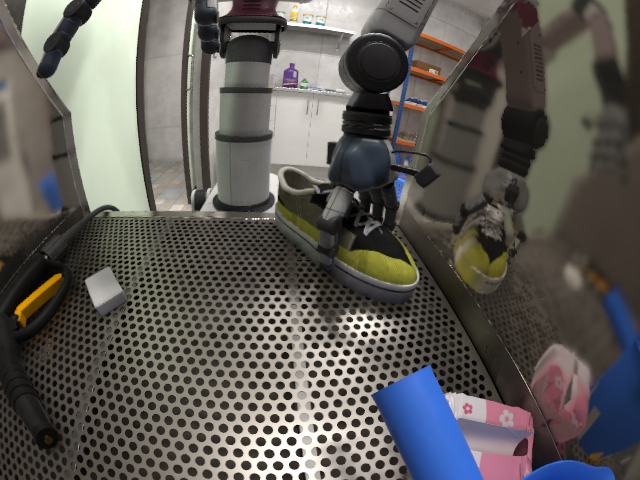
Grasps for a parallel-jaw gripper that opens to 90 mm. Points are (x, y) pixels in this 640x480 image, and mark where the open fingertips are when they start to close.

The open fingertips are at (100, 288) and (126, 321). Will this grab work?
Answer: No

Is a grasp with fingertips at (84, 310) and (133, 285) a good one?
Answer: Yes

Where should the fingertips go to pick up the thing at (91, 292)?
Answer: [[87, 305], [126, 281]]

